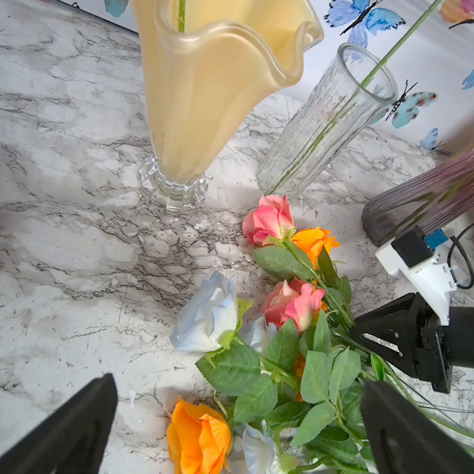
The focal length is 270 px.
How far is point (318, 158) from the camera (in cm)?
33.9
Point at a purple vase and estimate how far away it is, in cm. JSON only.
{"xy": [433, 198], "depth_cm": 37.5}
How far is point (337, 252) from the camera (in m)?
0.429
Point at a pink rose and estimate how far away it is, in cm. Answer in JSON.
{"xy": [267, 224], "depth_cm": 30.8}
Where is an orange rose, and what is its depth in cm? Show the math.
Pixel: (198, 433)
Edges: (167, 433), (228, 450)
Apparent span = √((228 - 167)² + (450 - 433)²) = 63 px
Physical span ≈ 5.8 cm
Distance = focal length × physical span / apparent span = 270 × 5.8 / 63 = 24.9 cm
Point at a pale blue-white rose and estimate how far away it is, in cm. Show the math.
Pixel: (209, 316)
Edges: (186, 305), (234, 331)
Apparent span = √((234 - 186)² + (331 - 305)²) = 55 px
Physical span ≈ 4.6 cm
Distance = focal length × physical span / apparent span = 270 × 4.6 / 55 = 22.6 cm
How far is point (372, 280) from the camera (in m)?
0.436
